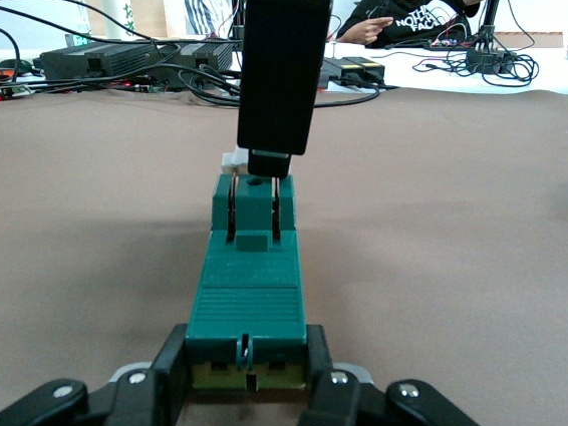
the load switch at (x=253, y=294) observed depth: 155 millimeters
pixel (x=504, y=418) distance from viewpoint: 141 millimeters
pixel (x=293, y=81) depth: 161 millimeters
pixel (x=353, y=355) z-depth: 166 millimeters
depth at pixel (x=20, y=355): 166 millimeters
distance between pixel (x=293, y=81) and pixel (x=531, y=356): 155 millimeters
